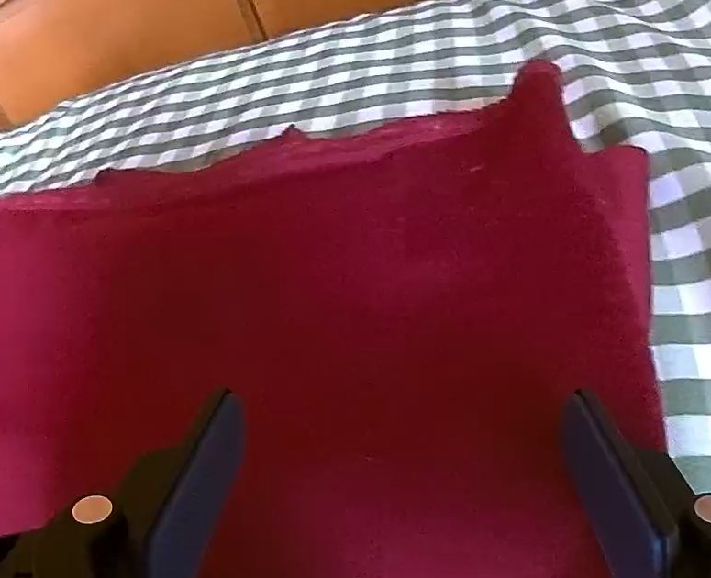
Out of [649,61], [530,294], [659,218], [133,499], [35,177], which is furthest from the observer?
[35,177]

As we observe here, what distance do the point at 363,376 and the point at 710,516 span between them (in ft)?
0.37

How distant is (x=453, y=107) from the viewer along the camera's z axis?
0.995ft

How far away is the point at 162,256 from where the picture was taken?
225mm

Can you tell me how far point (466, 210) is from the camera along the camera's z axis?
7.87 inches

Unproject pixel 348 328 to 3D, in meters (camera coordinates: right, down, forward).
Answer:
(-0.002, 0.013, 0.183)

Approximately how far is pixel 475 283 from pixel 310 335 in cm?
5.6

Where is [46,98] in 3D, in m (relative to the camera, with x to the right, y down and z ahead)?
(-0.391, -0.230, 0.606)

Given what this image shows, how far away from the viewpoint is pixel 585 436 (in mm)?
100

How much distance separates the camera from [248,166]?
0.26m

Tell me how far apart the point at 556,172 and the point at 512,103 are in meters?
0.05

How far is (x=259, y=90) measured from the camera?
391 mm

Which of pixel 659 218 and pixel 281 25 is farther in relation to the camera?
pixel 281 25

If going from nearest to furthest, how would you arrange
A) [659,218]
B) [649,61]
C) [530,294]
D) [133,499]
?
[133,499] < [530,294] < [659,218] < [649,61]

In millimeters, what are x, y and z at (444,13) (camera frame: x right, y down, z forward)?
(65, -209, 391)

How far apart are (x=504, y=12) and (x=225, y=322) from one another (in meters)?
0.30

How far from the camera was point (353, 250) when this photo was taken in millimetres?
203

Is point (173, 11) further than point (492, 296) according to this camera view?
Yes

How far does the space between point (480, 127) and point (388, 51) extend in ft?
0.57

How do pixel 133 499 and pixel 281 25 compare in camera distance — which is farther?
pixel 281 25

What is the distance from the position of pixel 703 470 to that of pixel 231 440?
13.1cm

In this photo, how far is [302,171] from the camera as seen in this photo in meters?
0.24

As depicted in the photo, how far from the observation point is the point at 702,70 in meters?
0.26
